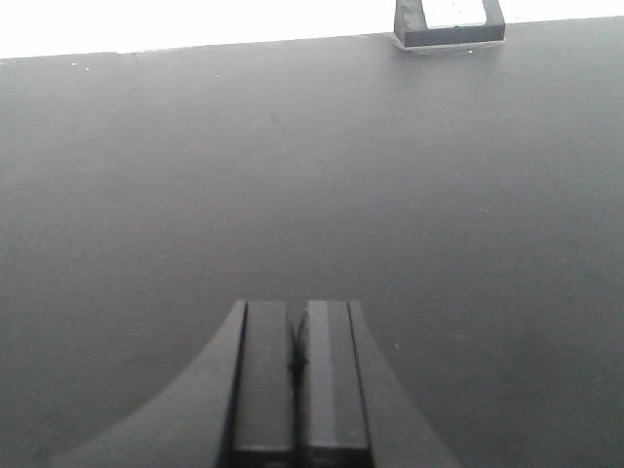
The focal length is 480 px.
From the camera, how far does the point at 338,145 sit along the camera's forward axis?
0.482m

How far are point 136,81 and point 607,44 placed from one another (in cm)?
68.5

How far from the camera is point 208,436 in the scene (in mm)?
69

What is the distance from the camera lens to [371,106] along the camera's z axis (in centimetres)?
55.8

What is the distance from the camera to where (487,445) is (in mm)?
217

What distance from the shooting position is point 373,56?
726 millimetres

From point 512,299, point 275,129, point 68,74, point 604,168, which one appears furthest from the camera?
point 68,74

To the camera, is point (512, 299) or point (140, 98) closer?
point (512, 299)

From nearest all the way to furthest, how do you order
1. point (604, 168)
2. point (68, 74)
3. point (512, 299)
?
point (512, 299), point (604, 168), point (68, 74)

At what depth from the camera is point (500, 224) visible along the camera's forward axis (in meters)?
0.359

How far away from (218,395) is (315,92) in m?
0.563

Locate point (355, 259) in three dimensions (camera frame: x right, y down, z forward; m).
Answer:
(0.038, 0.033, 0.334)

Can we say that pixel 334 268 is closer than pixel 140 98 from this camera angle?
Yes

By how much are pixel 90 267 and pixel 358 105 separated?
13.76 inches

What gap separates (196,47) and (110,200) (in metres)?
0.494

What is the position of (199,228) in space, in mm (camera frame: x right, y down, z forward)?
(-79, 13, 377)

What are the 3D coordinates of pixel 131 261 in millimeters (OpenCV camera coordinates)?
(-122, 36, 347)

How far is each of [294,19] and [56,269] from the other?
64.8 cm

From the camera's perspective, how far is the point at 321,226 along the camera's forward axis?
14.57 inches

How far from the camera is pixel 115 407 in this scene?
0.245 metres

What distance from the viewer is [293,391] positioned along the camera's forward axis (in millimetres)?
89

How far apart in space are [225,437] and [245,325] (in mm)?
35
